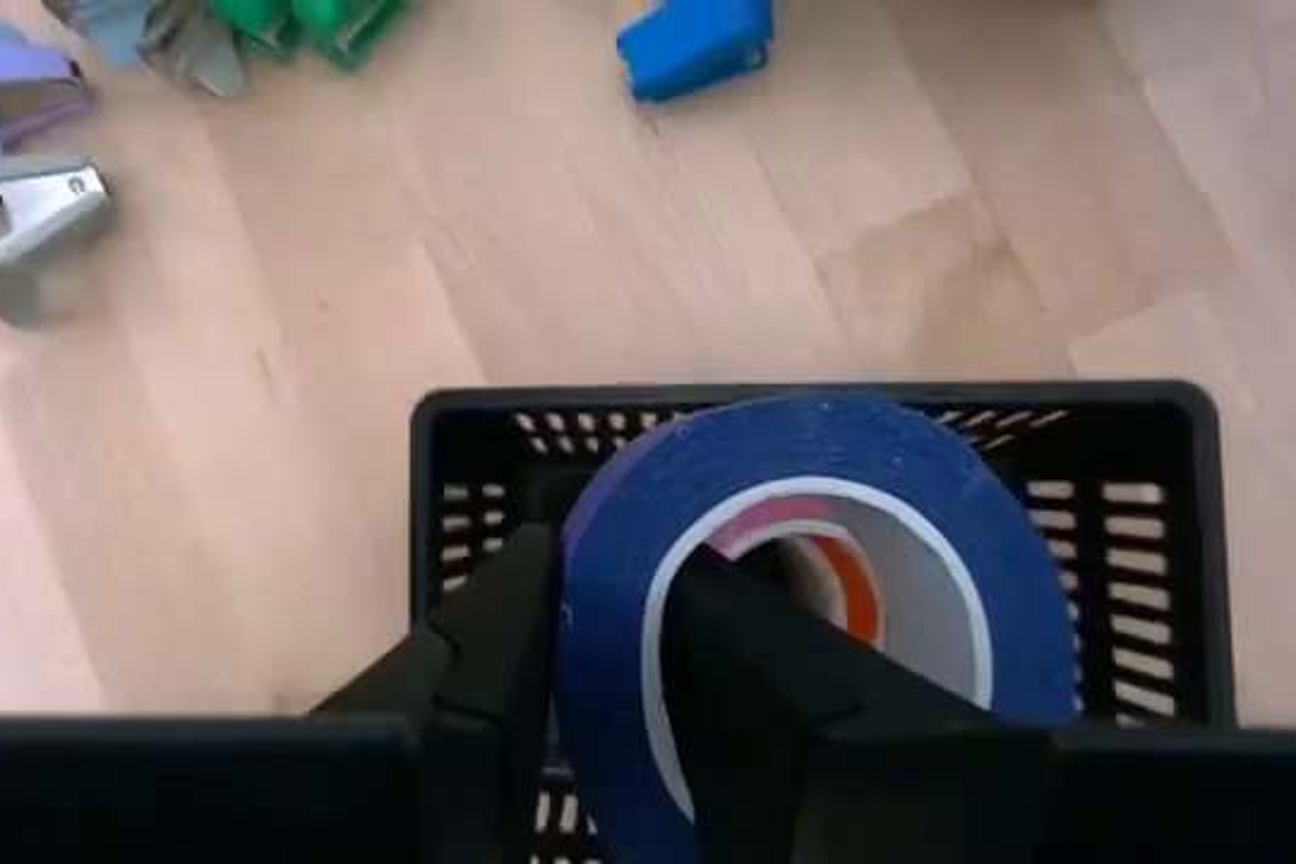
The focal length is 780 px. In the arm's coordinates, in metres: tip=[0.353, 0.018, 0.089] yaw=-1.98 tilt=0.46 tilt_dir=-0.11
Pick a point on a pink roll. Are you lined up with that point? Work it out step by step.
Pink roll: at (757, 534)
Where the gripper would land: (612, 564)
Gap right in the picture ≈ 0.018 m
Gap up in the picture ≈ 0.006 m
Picture right, in the arm's axes = (cos(yaw), sin(yaw)) = (cos(-1.98), sin(-1.98)) = (-0.398, -0.917)
Picture up, in the arm's axes = (-sin(yaw), cos(yaw)) = (0.917, -0.398)
Move = gap right * picture right + gap up * picture up = 0.018 * (-0.398, -0.917) + 0.006 * (0.917, -0.398) = (-0.002, -0.019) m
Target = tip + move = (0.353, 0.018) + (-0.002, -0.019) = (0.351, -0.001) m
Distance to move = sqrt((-0.002)^2 + (-0.019)^2) = 0.019 m
Lined up (within 0.02 m)? 0.019 < 0.02, so yes
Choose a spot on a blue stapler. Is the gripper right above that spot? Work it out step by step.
Blue stapler: at (697, 49)
Where the gripper would land: (612, 564)
Gap right in the picture ≈ 0.018 m
Gap up in the picture ≈ 0.122 m
Picture right, in the arm's axes = (cos(yaw), sin(yaw)) = (cos(-1.98), sin(-1.98)) = (-0.398, -0.917)
Picture up, in the arm's axes = (-sin(yaw), cos(yaw)) = (0.917, -0.398)
Move = gap right * picture right + gap up * picture up = 0.018 * (-0.398, -0.917) + 0.122 * (0.917, -0.398) = (0.105, -0.065) m
Target = tip + move = (0.353, 0.018) + (0.105, -0.065) = (0.458, -0.047) m
Distance to move = sqrt(0.105^2 + (-0.065)^2) = 0.123 m
Lined up (within 0.02 m)? 0.123 >= 0.02, so no
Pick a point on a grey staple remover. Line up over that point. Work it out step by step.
Grey staple remover: at (13, 241)
Where the gripper would land: (612, 564)
Gap right in the picture ≈ -0.169 m
Gap up in the picture ≈ 0.080 m
Picture right, in the arm's axes = (cos(yaw), sin(yaw)) = (cos(-1.98), sin(-1.98)) = (-0.398, -0.917)
Picture up, in the arm's axes = (-sin(yaw), cos(yaw)) = (0.917, -0.398)
Move = gap right * picture right + gap up * picture up = -0.169 * (-0.398, -0.917) + 0.080 * (0.917, -0.398) = (0.141, 0.123) m
Target = tip + move = (0.353, 0.018) + (0.141, 0.123) = (0.494, 0.141) m
Distance to move = sqrt(0.141^2 + 0.123^2) = 0.187 m
Already lined up (within 0.02 m)? 0.187 >= 0.02, so no
